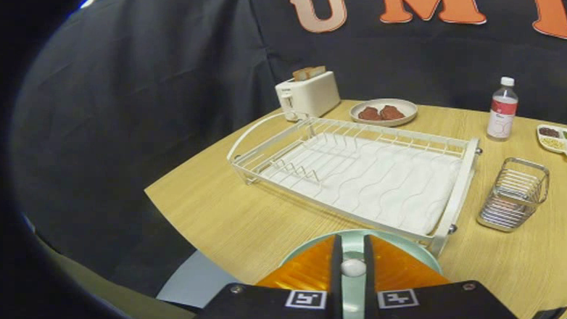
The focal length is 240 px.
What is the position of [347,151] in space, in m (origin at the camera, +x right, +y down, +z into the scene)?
(0.138, -0.021, 0.501)

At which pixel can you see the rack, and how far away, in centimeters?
(357, 175), 42.1 centimeters

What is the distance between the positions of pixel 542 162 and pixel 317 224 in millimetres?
469

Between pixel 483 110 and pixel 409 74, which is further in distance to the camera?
pixel 409 74

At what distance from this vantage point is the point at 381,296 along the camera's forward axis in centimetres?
6.8

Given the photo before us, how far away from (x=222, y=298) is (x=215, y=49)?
111.5cm

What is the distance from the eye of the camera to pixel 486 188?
282 millimetres

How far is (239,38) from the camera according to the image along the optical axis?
97.3cm

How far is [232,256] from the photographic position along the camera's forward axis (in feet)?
1.159

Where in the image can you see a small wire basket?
(514, 193)

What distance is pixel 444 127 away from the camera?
0.476 metres

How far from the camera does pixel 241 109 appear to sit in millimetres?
1122

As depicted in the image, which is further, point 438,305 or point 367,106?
point 367,106

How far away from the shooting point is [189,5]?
0.783 meters

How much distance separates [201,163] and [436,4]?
860mm

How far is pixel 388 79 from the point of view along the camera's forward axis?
2.233ft

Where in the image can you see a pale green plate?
(359, 248)

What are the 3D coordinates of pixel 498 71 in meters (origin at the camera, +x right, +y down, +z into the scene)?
(0.554, -0.284, 0.399)

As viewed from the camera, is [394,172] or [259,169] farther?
[259,169]

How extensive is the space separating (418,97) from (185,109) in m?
0.929
